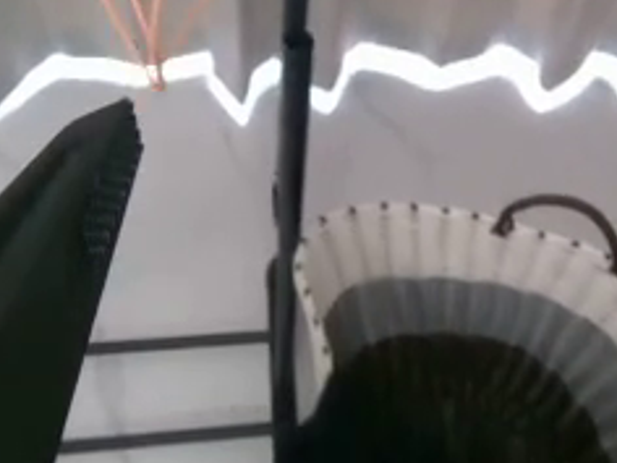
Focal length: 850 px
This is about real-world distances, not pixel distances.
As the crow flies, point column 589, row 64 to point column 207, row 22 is 0.7 metres.
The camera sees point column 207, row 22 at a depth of 1.4 metres.
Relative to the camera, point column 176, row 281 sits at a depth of 1.4 metres.
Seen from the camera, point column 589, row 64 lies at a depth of 1.6 metres.
